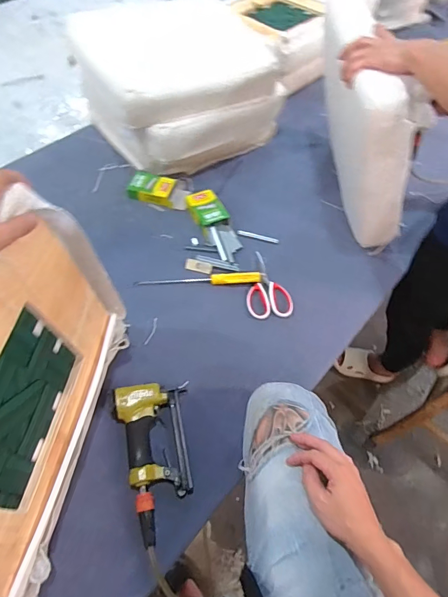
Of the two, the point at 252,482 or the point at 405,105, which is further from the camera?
the point at 405,105

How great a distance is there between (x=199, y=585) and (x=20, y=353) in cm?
100.9

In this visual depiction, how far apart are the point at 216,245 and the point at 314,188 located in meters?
0.361

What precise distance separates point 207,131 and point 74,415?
76.3 cm

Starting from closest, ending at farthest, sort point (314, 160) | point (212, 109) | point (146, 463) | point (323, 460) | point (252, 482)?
point (323, 460) < point (252, 482) < point (146, 463) < point (212, 109) < point (314, 160)

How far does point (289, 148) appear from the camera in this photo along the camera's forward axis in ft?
3.958

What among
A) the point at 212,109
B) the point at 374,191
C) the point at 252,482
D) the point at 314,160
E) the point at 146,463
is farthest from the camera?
the point at 314,160

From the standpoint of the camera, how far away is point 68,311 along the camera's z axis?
23.07 inches

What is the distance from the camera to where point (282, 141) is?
122.0 cm

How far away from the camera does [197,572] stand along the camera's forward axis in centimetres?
114.5

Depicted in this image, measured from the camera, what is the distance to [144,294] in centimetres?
86.6

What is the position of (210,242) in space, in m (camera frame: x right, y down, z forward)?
(-0.033, -0.140, 0.967)

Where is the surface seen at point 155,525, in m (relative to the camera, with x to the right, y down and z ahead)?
(-0.111, 0.366, 0.624)

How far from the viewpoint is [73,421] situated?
24.86 inches

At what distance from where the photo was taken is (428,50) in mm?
580

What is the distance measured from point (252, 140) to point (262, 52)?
0.226 m

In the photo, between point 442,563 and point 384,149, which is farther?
point 442,563

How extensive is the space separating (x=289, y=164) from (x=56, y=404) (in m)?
0.926

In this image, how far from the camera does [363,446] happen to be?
1.442 metres

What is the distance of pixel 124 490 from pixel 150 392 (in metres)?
0.167

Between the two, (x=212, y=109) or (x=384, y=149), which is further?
(x=212, y=109)

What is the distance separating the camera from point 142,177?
40.21 inches

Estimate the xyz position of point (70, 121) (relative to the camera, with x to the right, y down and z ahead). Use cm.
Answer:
(-59.2, -68.2, 149.6)
